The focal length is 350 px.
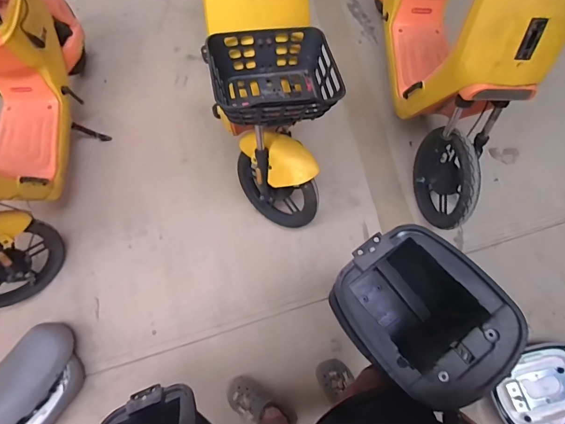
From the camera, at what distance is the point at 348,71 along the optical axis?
1.640 meters

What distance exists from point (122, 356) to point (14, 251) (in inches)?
23.37

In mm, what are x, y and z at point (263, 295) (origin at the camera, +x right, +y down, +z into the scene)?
(-77, 341, 1419)

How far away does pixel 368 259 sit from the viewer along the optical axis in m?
0.648

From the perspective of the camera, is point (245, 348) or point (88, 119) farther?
point (88, 119)

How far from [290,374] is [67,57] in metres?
1.741

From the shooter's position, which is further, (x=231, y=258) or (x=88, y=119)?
(x=88, y=119)

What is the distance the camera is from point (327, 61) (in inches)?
35.38

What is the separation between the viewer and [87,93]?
195.6 centimetres

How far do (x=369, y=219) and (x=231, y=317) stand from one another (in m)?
0.691

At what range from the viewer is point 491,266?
122.0 cm

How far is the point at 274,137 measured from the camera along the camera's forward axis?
1208 mm

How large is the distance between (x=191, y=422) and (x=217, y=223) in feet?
3.353

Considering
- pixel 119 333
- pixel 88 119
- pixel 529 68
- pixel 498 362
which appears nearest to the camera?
pixel 498 362

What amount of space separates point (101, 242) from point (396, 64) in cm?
152.5

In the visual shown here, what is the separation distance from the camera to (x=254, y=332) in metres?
1.377

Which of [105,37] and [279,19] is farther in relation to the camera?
[105,37]

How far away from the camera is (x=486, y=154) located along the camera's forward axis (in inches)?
55.91

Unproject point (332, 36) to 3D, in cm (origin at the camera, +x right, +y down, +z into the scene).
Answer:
(27.1, -94.1, 185.7)

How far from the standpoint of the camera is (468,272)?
58.0 centimetres

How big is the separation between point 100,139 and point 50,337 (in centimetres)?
100.8

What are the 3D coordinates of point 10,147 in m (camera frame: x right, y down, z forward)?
(-1.142, -0.271, 1.511)

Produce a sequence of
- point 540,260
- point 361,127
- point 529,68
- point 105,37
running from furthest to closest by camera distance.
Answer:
1. point 105,37
2. point 361,127
3. point 540,260
4. point 529,68
